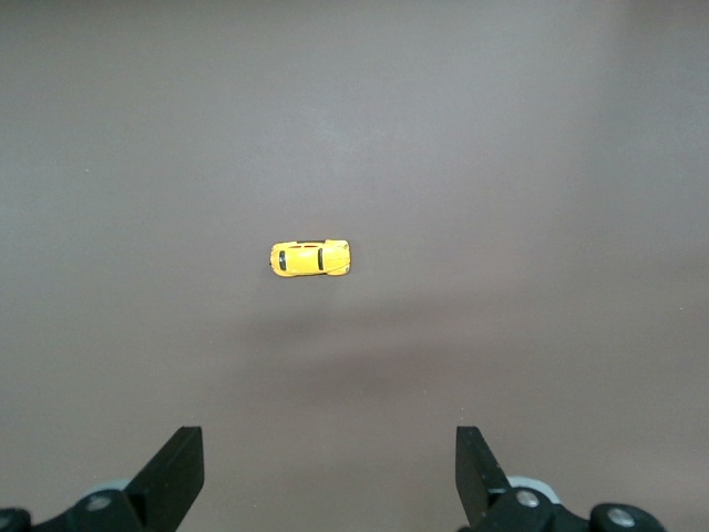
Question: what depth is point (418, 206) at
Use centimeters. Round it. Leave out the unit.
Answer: 58

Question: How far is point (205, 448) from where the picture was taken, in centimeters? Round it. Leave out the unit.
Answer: 63

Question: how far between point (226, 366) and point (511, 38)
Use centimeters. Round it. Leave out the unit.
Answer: 58

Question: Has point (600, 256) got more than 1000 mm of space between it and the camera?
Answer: no

